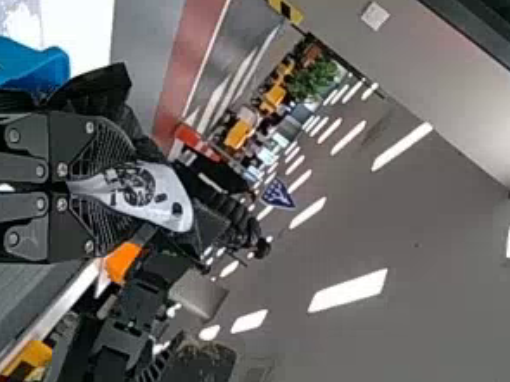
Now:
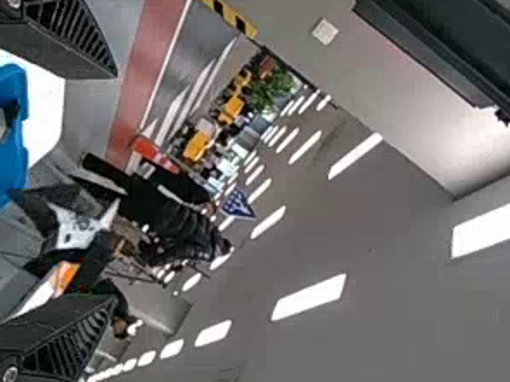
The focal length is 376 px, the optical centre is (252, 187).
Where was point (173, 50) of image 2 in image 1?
[216, 39]
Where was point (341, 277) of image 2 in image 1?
[382, 272]
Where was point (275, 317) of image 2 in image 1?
[312, 309]
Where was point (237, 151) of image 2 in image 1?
[278, 140]
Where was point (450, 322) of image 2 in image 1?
[502, 327]
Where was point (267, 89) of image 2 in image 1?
[309, 77]
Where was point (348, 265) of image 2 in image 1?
[390, 259]
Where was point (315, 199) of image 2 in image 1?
[357, 191]
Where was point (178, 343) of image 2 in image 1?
[215, 328]
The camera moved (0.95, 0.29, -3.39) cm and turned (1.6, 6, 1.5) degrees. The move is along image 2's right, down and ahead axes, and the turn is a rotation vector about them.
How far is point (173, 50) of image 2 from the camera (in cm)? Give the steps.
Same point in image 1: (216, 39)
Lens distortion: small
Without the rotation = (216, 39) rotated by (-1.6, -6, -1.5) degrees = (173, 50)
Disparity in x = 173 - 173 = 0 px, too small to triangulate
Depth by eye ≈ 398.1 cm
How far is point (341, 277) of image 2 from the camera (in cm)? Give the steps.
Same point in image 1: (382, 272)
Lens distortion: small
Without the rotation = (382, 272) rotated by (-1.6, -6, -1.5) degrees = (342, 278)
Disparity in x = 342 - 341 = 1 px, too small to triangulate
Depth by eye ≈ 330.4 cm
